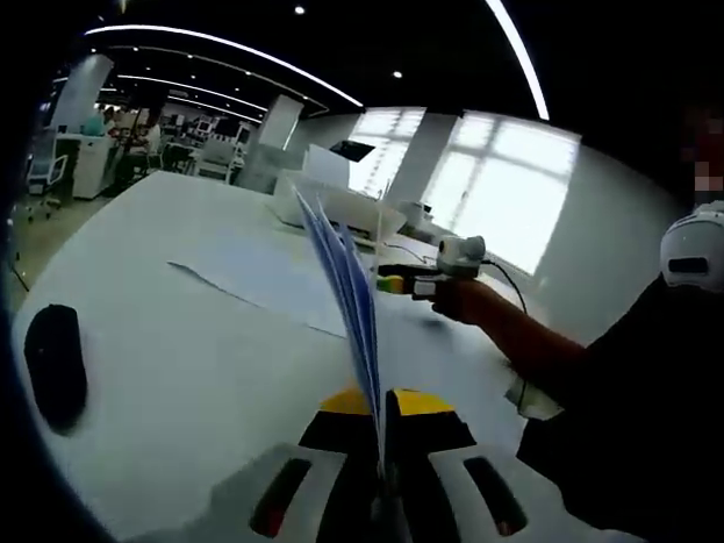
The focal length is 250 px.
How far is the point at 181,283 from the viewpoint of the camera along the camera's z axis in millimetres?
224

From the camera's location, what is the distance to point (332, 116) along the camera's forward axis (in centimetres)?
509.3

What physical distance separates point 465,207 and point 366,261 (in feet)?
8.191

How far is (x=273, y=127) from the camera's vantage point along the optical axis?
15.573ft

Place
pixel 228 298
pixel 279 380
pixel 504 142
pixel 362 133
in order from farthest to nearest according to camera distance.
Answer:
pixel 362 133
pixel 504 142
pixel 228 298
pixel 279 380

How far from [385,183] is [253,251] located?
11.784 feet

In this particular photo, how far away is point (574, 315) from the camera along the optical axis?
1.662 m

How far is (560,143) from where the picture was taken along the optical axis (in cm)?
178.9

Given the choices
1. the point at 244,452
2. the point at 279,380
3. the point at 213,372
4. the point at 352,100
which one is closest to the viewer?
the point at 244,452

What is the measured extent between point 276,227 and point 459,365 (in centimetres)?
52.5

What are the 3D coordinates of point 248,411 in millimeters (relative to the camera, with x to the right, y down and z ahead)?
(-80, 95, 135)

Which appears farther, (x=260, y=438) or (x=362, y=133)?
(x=362, y=133)

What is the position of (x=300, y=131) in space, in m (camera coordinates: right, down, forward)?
(-1.843, -3.997, 6.080)

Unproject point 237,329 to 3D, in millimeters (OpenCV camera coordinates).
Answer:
(-120, 54, 208)

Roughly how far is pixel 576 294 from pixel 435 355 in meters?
2.388

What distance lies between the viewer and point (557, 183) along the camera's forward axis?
6.114 feet

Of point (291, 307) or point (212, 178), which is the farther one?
point (212, 178)

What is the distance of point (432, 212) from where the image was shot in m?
3.016

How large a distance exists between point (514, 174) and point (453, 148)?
96.5 centimetres

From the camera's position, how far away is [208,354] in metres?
0.163

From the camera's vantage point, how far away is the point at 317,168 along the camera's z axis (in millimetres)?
879

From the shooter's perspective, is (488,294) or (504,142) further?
(504,142)

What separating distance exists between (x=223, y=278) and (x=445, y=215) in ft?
9.702
